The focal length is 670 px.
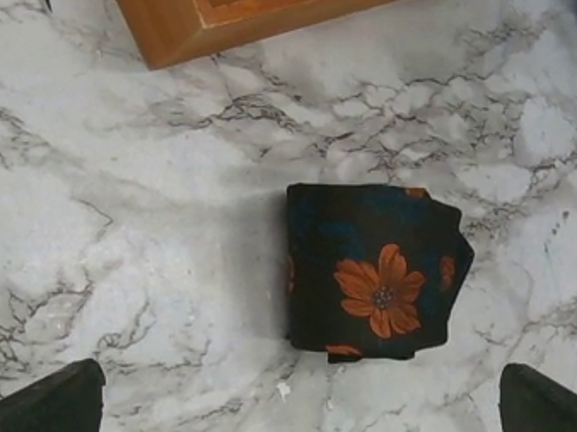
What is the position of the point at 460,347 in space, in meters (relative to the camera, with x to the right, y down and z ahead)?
(0.100, 0.076, 0.378)

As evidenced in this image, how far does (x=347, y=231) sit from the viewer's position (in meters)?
0.28

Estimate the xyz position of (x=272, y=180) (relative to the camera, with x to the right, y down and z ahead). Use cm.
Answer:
(-0.7, -1.6, 32.0)

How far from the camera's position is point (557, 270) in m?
0.45

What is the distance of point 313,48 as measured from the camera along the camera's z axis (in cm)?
34.9

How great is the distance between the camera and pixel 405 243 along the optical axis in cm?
28.2

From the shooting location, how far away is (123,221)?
0.897 feet

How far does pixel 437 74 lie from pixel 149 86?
0.19 meters

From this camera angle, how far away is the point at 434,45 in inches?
16.03

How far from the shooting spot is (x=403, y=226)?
0.28 meters

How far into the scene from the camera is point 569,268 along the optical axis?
0.46m

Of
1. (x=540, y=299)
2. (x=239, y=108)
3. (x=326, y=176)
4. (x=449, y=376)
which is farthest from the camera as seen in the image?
(x=540, y=299)

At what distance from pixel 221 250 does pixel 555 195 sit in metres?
0.27

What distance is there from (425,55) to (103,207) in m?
0.22

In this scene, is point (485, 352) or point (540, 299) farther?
point (540, 299)

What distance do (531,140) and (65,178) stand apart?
317 mm

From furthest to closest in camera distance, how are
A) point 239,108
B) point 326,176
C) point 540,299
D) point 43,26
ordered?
1. point 540,299
2. point 326,176
3. point 239,108
4. point 43,26

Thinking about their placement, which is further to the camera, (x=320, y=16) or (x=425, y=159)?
(x=425, y=159)

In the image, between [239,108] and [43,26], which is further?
[239,108]

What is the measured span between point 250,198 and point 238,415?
9.7 cm

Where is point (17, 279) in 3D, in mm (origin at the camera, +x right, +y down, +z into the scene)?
(-97, 23, 246)

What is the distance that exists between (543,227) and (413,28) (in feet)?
0.53

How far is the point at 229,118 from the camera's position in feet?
1.02
